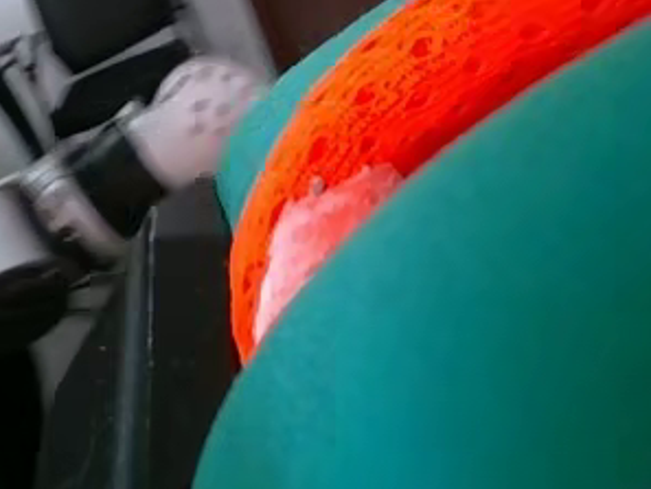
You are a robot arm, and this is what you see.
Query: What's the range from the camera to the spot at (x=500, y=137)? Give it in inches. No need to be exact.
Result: About 3 in
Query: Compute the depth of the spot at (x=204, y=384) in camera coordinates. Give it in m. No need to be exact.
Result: About 0.07 m
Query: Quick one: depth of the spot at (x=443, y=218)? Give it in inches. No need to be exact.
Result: About 3 in
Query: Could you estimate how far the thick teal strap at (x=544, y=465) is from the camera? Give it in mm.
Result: About 62 mm
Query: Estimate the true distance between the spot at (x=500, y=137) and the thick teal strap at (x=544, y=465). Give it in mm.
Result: About 24 mm
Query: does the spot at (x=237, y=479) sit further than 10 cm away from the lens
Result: Nope
